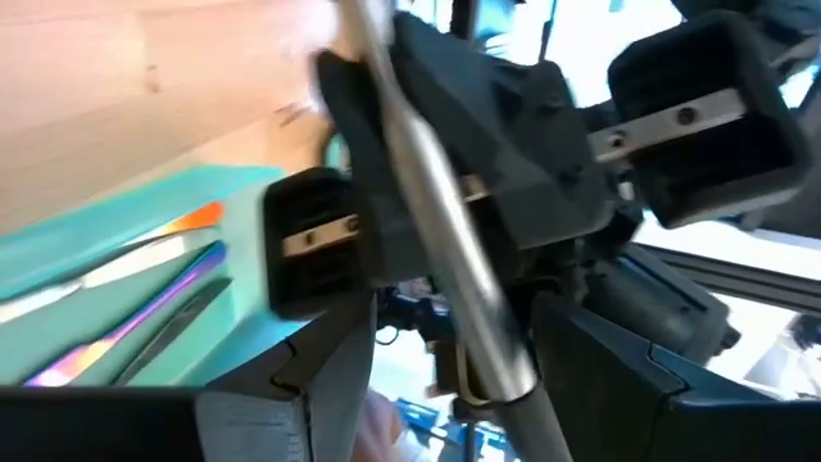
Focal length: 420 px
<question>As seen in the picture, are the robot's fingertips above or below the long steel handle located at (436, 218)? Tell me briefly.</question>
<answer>The robot's fingertips appear below the long steel handle located at (436, 218) in the picture.</answer>
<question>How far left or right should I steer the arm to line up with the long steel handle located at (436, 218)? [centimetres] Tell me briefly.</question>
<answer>Estimate: 0.4 cm to the left.</answer>
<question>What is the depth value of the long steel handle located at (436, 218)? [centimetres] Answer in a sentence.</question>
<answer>Its depth is about 11.3 cm.</answer>
